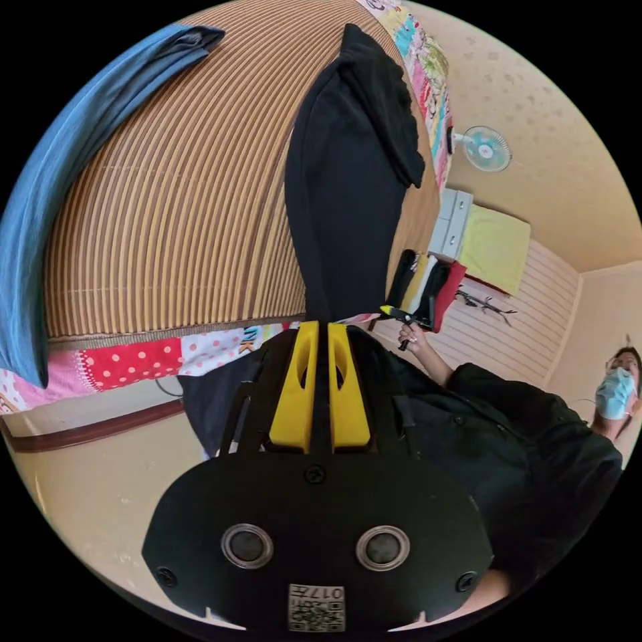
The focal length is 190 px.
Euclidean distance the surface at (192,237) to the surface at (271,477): 22.6cm.
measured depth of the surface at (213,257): 19.2cm.
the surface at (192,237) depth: 16.2cm.
